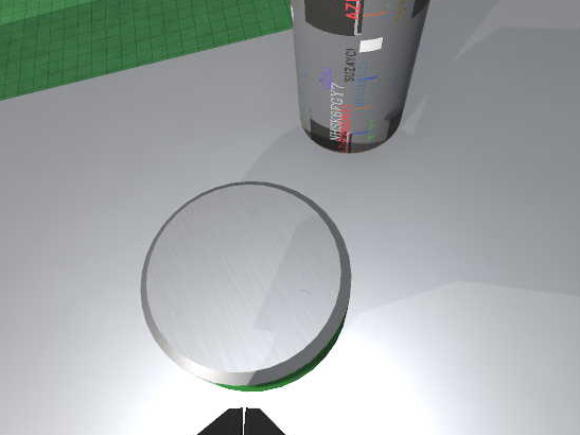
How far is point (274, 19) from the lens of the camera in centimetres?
140.3

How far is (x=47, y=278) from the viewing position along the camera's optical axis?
0.211 meters

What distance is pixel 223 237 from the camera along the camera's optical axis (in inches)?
6.93

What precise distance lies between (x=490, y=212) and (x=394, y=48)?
0.091m

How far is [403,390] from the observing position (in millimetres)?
179

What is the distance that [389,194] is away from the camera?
0.717ft

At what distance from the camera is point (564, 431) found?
170 mm

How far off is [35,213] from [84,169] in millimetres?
36

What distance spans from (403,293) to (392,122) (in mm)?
81

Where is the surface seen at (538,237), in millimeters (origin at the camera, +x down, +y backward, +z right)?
(9, -204, 109)

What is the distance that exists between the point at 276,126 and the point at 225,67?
57 millimetres

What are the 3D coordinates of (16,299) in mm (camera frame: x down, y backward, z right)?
(41, -207, -137)

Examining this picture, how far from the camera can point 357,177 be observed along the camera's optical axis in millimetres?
224

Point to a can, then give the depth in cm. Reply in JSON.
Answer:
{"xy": [247, 285], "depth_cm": 16.6}

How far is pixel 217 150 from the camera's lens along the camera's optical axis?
23.8cm
